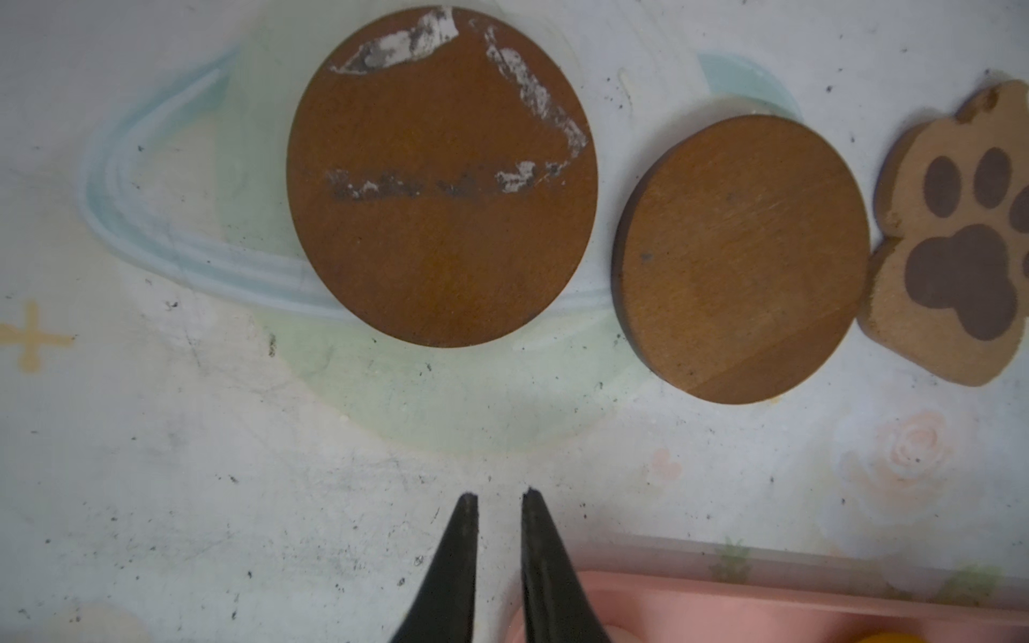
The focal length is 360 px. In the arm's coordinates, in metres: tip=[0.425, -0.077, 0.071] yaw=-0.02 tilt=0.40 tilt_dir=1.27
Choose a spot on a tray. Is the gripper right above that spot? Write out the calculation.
Tray: at (780, 607)
Where the gripper would land: (482, 427)
Offset right in the image ≈ 0.145 m
Offset up in the image ≈ -0.091 m
Image right, in the arm's axes = (cos(yaw), sin(yaw)) = (cos(-0.02), sin(-0.02)) = (1.000, -0.020)
Image up, in the arm's axes = (-sin(yaw), cos(yaw)) = (0.020, 1.000)
Move = offset right × image right + offset up × image up = 0.145 × (1.000, -0.020) + (-0.091) × (0.020, 1.000) = (0.143, -0.094) m
Goal = tip + move = (0.425, -0.077) + (0.143, -0.094) = (0.568, -0.171) m
Length of the move = √(0.143² + (-0.094)²) = 0.171 m
Lined up (within 0.02 m)? 0.171 ≥ 0.02, so no
